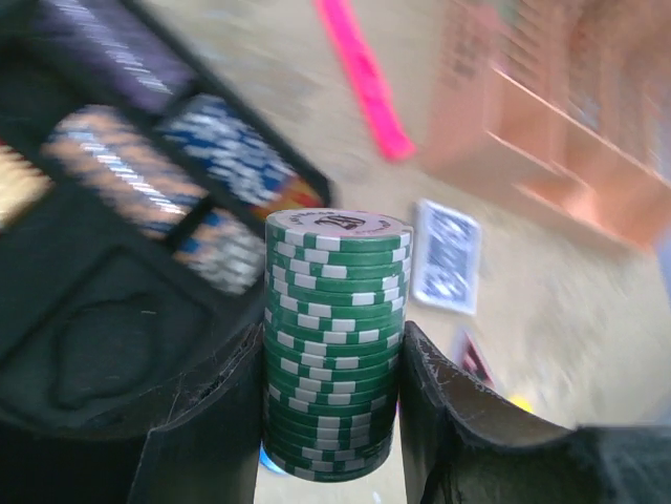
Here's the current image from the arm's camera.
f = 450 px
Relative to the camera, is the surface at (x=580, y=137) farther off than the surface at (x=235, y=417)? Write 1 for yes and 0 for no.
1
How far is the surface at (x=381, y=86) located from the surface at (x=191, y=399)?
37.6 centimeters
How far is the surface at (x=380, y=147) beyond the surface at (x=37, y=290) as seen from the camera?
18.4 centimeters
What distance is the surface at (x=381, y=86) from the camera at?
40.7 centimeters
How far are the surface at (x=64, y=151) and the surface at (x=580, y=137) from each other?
42.2 centimeters
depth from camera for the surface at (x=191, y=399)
8.2 centimeters
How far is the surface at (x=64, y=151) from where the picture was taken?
23.8 centimeters
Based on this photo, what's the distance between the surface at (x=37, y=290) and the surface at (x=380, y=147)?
28.6 centimeters
